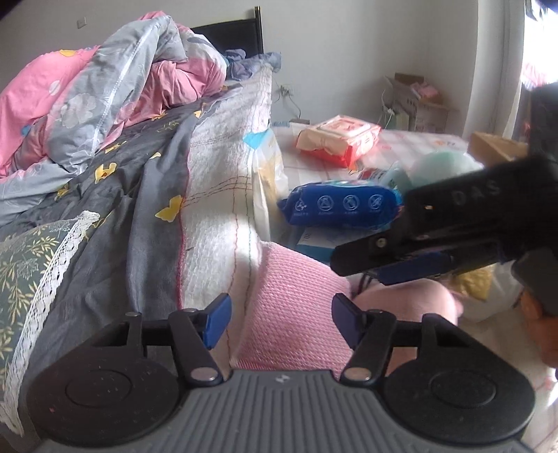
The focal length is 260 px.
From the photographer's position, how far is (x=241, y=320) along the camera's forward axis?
18.7 centimetres

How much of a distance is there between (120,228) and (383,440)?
13.86 inches

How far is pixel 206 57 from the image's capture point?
79.0 cm

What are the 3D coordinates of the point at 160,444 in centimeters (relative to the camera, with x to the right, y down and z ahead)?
(-2.4, 4.1, 3.5)

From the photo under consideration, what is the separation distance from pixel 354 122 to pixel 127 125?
82.2 centimetres

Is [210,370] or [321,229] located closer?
[210,370]

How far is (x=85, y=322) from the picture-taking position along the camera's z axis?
7.39 inches

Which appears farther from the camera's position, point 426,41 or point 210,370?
point 426,41

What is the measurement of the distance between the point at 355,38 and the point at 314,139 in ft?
5.482

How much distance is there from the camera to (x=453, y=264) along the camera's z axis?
159mm

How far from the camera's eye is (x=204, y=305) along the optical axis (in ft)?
0.630

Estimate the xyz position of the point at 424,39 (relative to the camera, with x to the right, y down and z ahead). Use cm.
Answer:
(114.3, -157.7, 137.2)

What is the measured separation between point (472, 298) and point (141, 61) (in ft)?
2.915

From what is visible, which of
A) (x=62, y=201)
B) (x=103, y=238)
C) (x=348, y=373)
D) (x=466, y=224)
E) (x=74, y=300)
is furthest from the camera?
(x=62, y=201)

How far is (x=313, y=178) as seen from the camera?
443 mm

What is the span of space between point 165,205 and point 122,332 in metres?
0.288

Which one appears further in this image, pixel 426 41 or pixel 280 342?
pixel 426 41

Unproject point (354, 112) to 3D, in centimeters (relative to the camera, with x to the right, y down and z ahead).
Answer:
(59.1, -100.3, 186.0)

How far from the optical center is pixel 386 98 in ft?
5.670

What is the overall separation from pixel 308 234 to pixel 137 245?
190 millimetres

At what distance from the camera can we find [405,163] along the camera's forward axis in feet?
1.601

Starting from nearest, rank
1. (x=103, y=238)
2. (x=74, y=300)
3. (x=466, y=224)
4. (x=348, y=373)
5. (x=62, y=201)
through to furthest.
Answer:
(x=348, y=373) < (x=466, y=224) < (x=74, y=300) < (x=103, y=238) < (x=62, y=201)

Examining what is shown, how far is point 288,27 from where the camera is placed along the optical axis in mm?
1392
